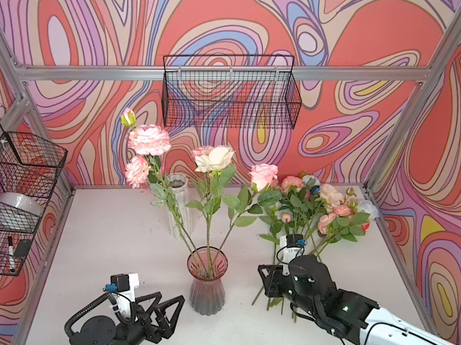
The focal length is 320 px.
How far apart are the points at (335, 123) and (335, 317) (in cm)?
75.1
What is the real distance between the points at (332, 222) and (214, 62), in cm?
63.3
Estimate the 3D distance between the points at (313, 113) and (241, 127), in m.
0.24
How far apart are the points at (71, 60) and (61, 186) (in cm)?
48.7
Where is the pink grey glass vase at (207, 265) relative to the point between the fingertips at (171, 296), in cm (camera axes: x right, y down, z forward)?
7.9, -4.9, 11.3
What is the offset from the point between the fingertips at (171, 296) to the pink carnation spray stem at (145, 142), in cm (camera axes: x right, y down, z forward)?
-3.4, -31.0, -11.6
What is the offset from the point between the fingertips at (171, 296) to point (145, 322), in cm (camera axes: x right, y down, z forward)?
-3.6, 2.4, -10.3
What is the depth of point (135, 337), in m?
0.60
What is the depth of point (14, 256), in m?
0.73
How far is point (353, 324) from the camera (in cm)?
54.3
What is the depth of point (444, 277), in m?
0.89
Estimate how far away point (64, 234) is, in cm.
109.2
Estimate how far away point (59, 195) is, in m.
1.22
